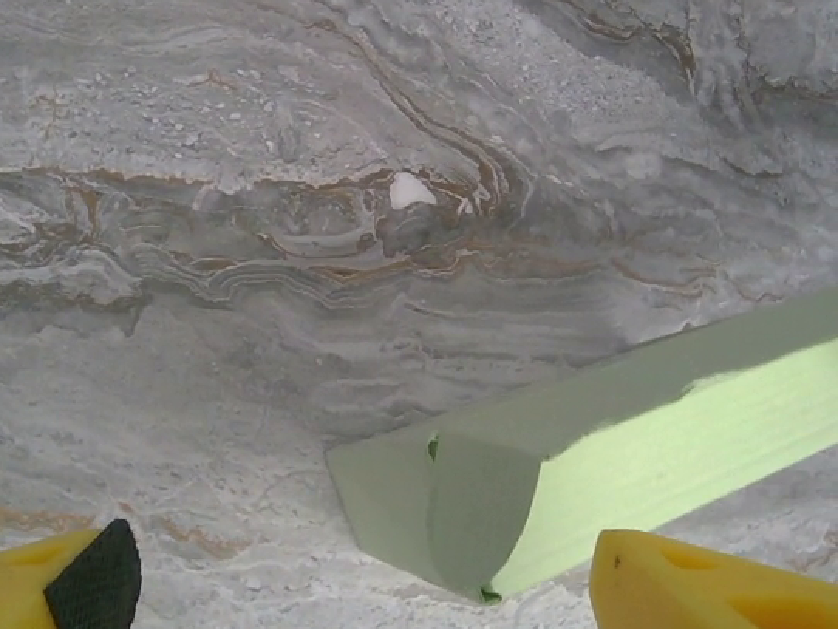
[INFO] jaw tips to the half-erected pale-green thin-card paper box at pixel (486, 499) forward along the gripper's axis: 1.4 inches
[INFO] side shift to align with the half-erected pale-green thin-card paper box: 1.1 inches to the right
